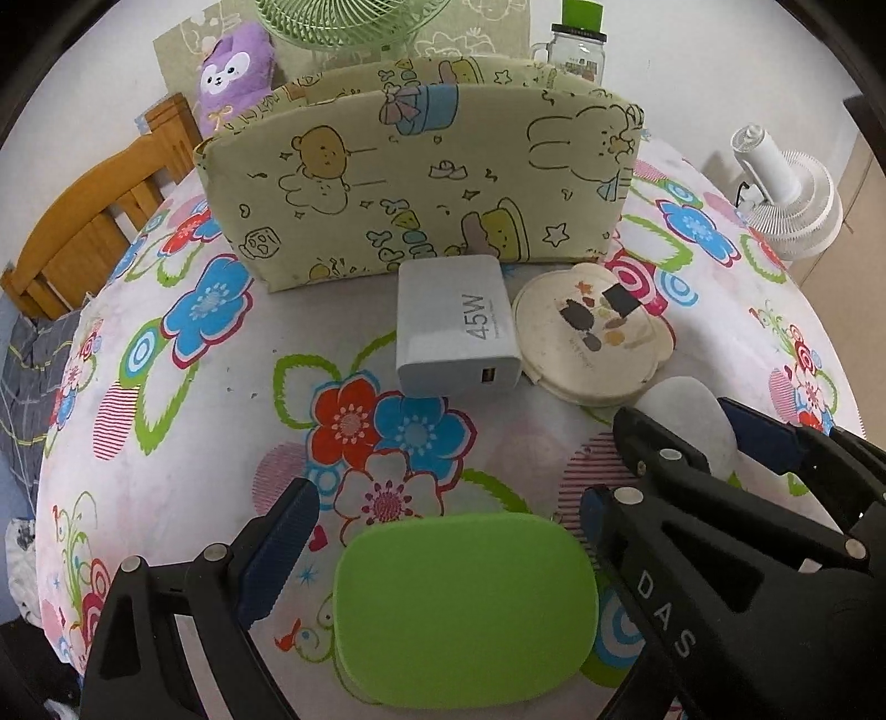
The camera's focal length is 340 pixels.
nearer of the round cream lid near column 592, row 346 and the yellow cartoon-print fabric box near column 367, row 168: The yellow cartoon-print fabric box.
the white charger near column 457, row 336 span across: 4.5 centimetres.
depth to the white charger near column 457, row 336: 12.4 centimetres.
